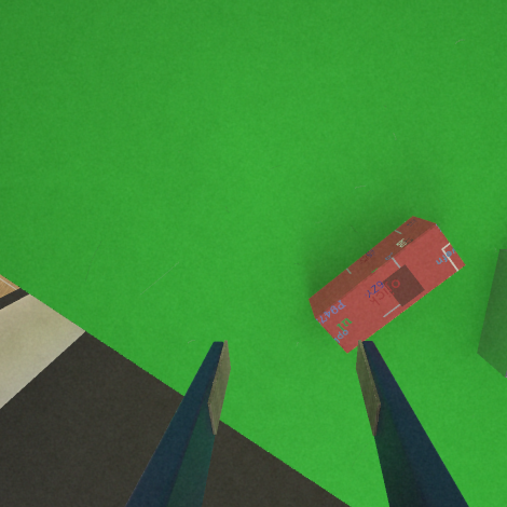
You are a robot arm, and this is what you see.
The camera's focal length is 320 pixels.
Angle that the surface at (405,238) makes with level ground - 90 deg
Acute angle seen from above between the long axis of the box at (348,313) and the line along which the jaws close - 39 deg
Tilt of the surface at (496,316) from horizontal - 90 deg
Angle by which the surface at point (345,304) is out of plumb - 89 deg
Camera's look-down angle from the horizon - 75 deg
